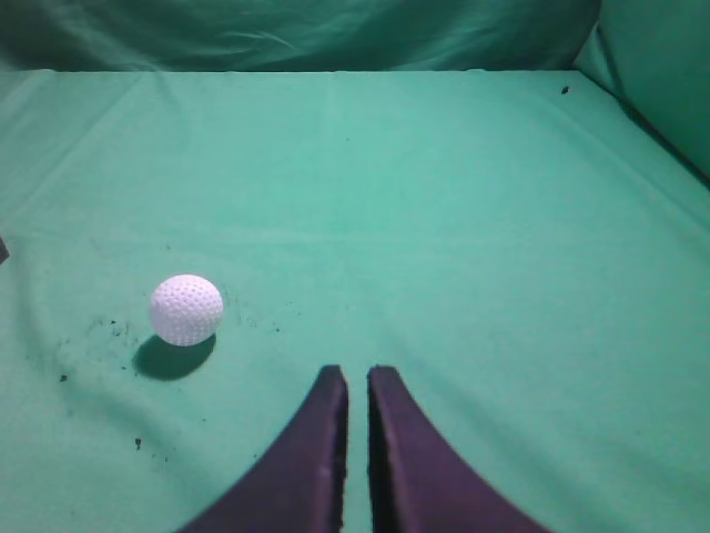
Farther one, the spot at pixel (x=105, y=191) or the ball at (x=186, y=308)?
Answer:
The spot at pixel (x=105, y=191).
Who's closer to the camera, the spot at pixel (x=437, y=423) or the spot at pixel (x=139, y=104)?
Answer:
The spot at pixel (x=437, y=423).
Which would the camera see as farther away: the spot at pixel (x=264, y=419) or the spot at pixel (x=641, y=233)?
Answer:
The spot at pixel (x=641, y=233).
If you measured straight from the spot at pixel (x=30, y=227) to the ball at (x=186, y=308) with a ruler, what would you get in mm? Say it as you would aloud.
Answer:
Two hundred three millimetres.
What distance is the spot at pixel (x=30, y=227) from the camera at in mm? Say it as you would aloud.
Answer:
Four hundred sixteen millimetres.
